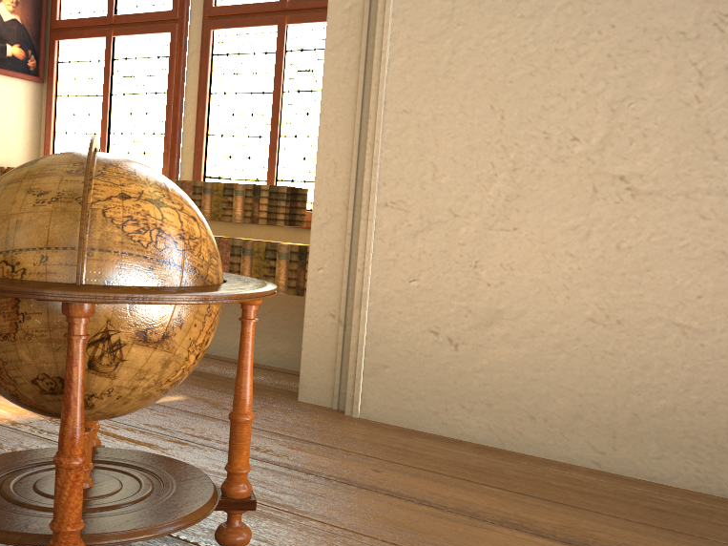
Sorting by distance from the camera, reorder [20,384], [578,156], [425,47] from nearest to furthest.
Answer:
[20,384] → [578,156] → [425,47]

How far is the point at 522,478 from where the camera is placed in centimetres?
428

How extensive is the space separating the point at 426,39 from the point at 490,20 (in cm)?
40

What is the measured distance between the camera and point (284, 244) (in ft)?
19.7

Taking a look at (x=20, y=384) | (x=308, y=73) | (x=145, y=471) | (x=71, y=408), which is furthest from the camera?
(x=308, y=73)

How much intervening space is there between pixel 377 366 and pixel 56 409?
9.34 feet

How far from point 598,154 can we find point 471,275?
97cm

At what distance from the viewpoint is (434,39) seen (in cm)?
503

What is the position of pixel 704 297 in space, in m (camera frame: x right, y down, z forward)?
(1.70, 0.12, 4.32)

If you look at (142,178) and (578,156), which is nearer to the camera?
(142,178)

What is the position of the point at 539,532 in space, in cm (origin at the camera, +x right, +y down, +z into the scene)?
(73, 108, 353)

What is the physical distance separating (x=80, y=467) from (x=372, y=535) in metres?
1.38

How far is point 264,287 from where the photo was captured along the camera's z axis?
278 centimetres

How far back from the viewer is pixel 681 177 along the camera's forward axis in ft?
14.3

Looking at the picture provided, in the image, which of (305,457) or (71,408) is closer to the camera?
(71,408)

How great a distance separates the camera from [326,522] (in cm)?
341

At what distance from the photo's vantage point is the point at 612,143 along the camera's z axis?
4.53 metres

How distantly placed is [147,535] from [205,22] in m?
5.42

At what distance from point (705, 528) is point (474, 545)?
46.0 inches

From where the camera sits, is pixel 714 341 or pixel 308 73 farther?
pixel 308 73

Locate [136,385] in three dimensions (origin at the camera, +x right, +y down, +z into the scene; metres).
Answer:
(-0.71, 0.35, 2.60)

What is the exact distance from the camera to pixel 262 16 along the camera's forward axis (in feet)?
22.2

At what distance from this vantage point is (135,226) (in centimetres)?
252
